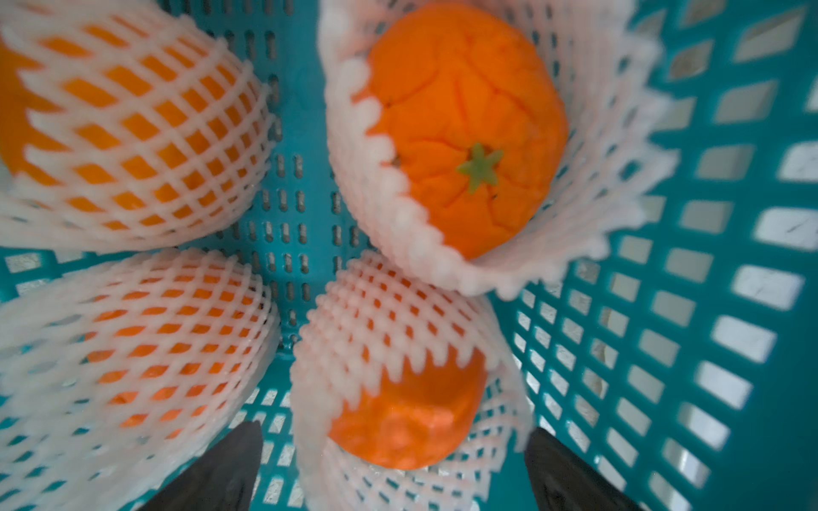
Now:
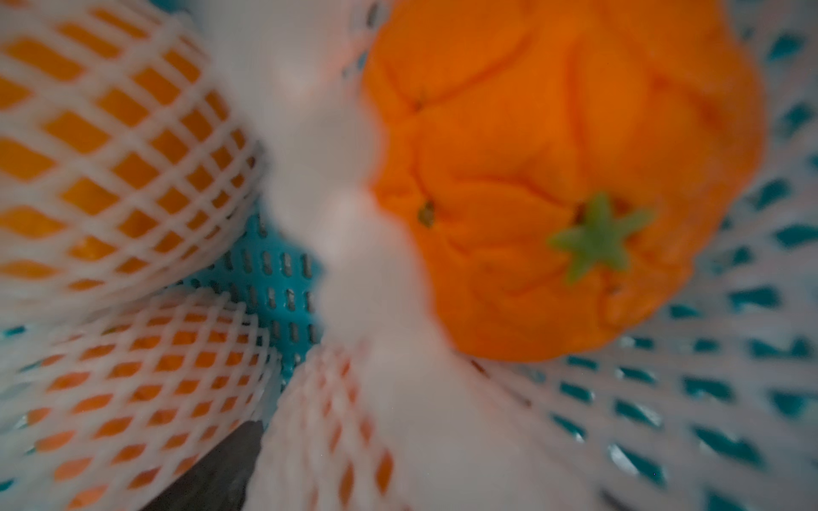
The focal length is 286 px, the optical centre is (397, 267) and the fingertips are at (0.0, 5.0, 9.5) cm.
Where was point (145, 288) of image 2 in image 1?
[185, 234]
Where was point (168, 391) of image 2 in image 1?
[204, 312]
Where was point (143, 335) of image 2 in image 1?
[181, 273]
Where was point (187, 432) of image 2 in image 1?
[217, 343]
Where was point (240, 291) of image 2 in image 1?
[246, 256]
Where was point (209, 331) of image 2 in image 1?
[228, 277]
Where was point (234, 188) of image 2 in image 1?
[252, 164]
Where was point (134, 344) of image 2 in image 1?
[176, 277]
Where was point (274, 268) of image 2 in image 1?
[275, 236]
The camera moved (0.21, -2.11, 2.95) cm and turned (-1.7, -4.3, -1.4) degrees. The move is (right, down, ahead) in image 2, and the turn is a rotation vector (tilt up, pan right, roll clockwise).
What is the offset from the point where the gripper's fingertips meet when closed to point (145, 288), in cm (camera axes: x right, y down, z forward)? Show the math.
Same point in image 1: (185, 234)
Lens distortion: small
Corrected for the turn = (185, 234) rotated by (1.7, 4.3, 1.4) degrees = (217, 223)
Disparity in x = 217 - 145 = 72 px
Pixels from centre = 217 - 397 = -180 px
Depth = (focal length · move right - pixels from centre · move ahead) / disparity = (286 · 0.21 - (-180) · 2.95) / 72 = (60.06 - (-531)) / 72 = 591.06 / 72 = 8.2 cm
Right of the camera = (x - centre x) · depth / focal length = (145 - 397) · 8.2 / 286 = -7.2 cm
Down from the camera = (y - centre y) · depth / focal length = (288 - 267) · 8.2 / 286 = 0.6 cm
Offset = (right, down, depth) - fingertips = (-7.2, 0.6, 8.2) - (0.0, 5.0, 9.5) = (-7.2, -4.4, -1.3) cm
Between the fingers? no
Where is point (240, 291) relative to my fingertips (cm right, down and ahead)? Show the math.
Same point in image 1: (246, 256)
Lens distortion: small
Corrected for the turn = (246, 256) rotated by (1.7, 4.3, 1.4) degrees = (273, 245)
Disparity in y = 245 - 291 = -46 px
Pixels from centre = 245 - 267 = -22 px
Depth = (focal length · move down - pixels from centre · move ahead) / disparity = (286 · (-2.11) - (-22) · 2.95) / (-46) = (-603.46 - (-64.9)) / (-46) = -538.56 / (-46) = 11.7 cm
Right of the camera = (x - centre x) · depth / focal length = (240 - 397) · 11.7 / 286 = -6.4 cm
Down from the camera = (y - centre y) · depth / focal length = (291 - 267) · 11.7 / 286 = 1.0 cm
Offset = (right, down, depth) - fingertips = (-6.4, 1.0, 11.7) - (0.0, 5.0, 9.5) = (-6.4, -4.0, 2.2) cm
Between the fingers? no
